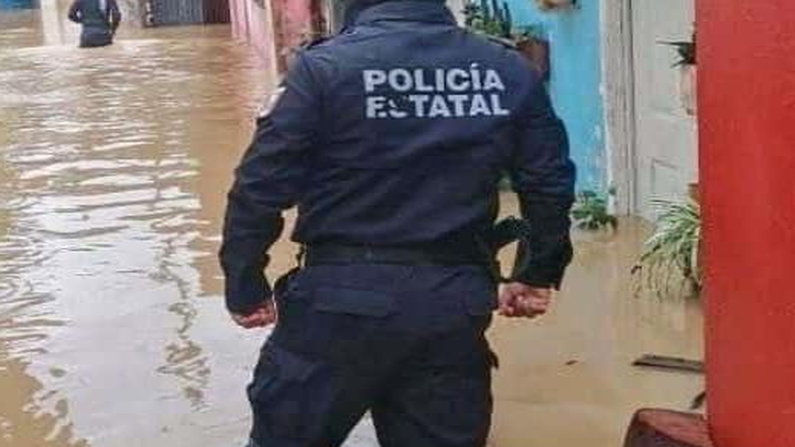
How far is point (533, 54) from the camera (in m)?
7.609
